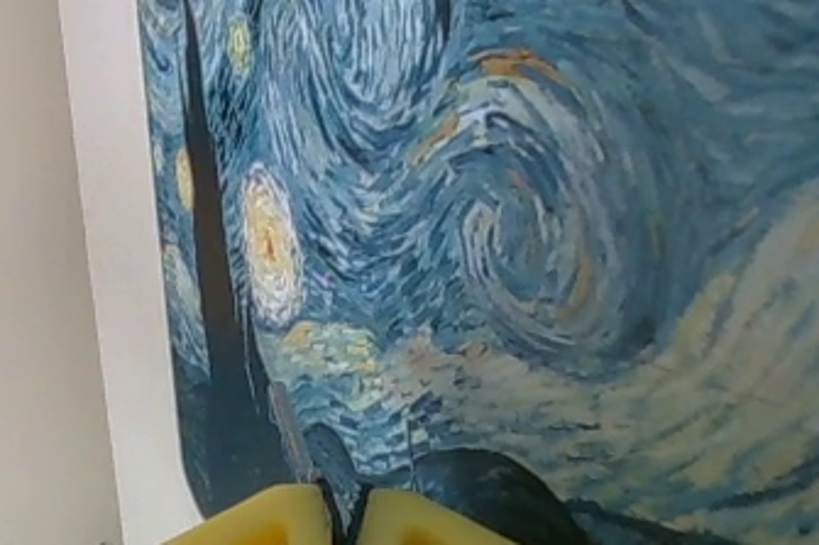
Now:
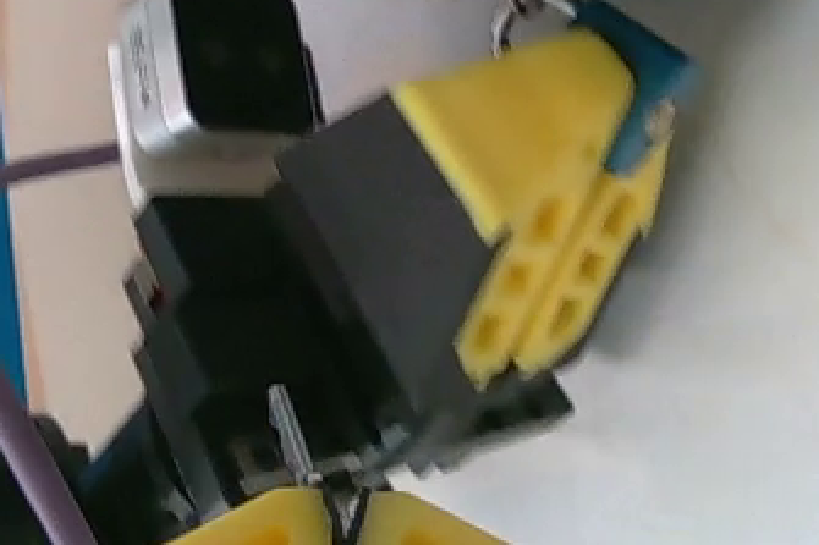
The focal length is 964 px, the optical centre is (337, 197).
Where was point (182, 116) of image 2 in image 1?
out of view
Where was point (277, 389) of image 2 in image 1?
out of view
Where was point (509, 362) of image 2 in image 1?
out of view
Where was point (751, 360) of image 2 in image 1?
out of view
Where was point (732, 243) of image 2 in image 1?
out of view
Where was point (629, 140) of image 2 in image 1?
out of view
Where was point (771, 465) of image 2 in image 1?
out of view
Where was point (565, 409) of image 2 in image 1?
out of view
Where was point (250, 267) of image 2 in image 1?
out of view
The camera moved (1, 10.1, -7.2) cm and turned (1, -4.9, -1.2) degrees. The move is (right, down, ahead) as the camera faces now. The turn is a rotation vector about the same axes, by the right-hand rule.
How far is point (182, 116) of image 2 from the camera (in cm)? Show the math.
Match in image 1: out of view, so can't triangulate
Depth by eye ~ 21.5 cm
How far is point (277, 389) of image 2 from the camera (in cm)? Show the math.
Match in image 1: out of view, so can't triangulate
Depth by eye ~ 18.6 cm
